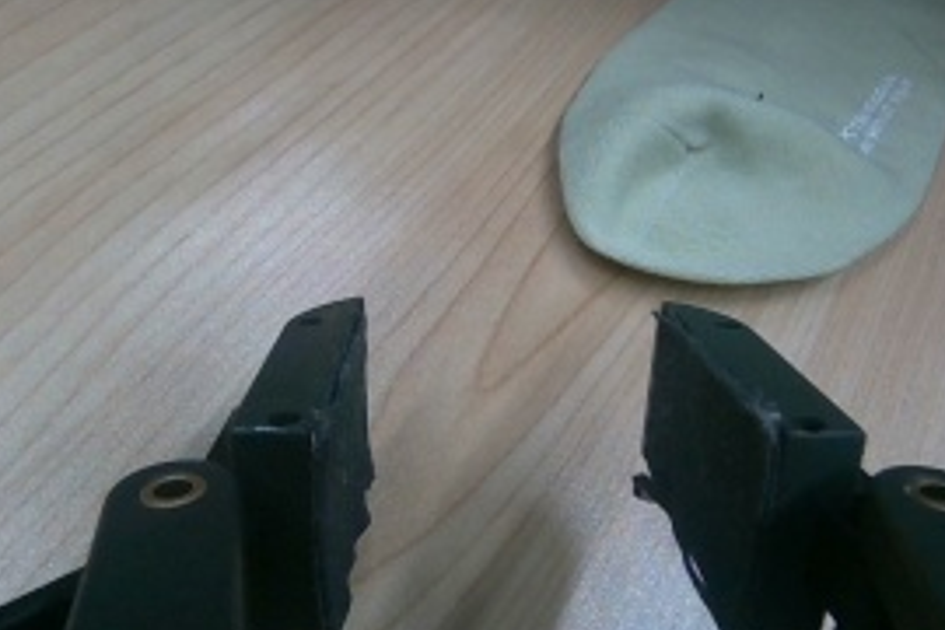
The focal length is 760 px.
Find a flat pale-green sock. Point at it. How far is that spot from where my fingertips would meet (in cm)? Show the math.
Where the fingertips would meet: at (506, 390), depth: about 11.4 cm
Flat pale-green sock: at (792, 131), depth: about 16.0 cm
Ahead = object depth - fingertip depth = 16.0 - 11.4 = 4.6 cm
Right of the fingertips: about 6.5 cm
Down from the fingertips: about -5.2 cm
Total distance = sqrt(ahead^2 + right^2 + down^2) = sqrt(4.6^2 + 6.5^2 + (-5.2)^2) = 9.5 cm
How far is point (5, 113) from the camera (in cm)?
14.1
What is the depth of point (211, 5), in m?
0.17
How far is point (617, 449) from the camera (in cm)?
12.7
